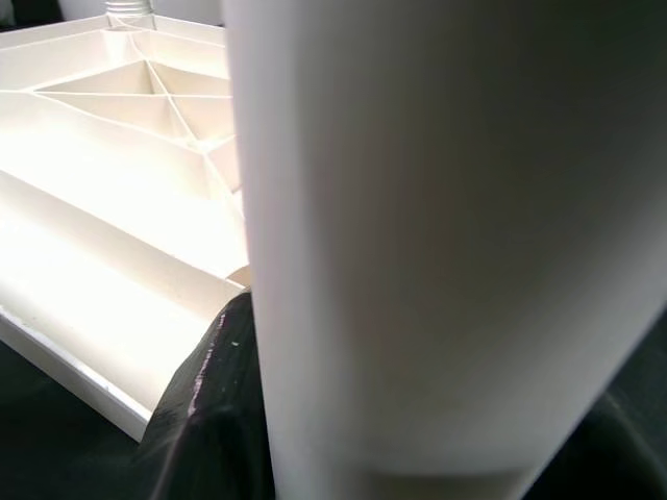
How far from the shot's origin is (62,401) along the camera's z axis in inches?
6.37

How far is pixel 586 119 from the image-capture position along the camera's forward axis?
4.4cm

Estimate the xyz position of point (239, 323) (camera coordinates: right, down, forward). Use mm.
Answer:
(-15, 12, 67)

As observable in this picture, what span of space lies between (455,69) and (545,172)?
0.60 inches

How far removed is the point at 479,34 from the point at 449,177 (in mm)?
15

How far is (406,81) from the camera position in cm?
4.6

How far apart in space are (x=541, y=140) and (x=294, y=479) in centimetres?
5.5

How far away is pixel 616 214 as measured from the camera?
0.050 meters

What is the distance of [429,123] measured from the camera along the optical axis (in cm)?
4.7

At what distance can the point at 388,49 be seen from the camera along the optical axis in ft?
0.148

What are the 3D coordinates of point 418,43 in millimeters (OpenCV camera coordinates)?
(9, -21, 44)

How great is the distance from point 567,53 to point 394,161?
2.0 centimetres

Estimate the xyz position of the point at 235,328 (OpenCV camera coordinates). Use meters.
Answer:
(-0.015, 0.013, 0.066)

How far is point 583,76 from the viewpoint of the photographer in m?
0.043

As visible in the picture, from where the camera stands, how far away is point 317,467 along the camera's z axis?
0.059 meters

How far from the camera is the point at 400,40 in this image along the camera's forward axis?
0.146ft
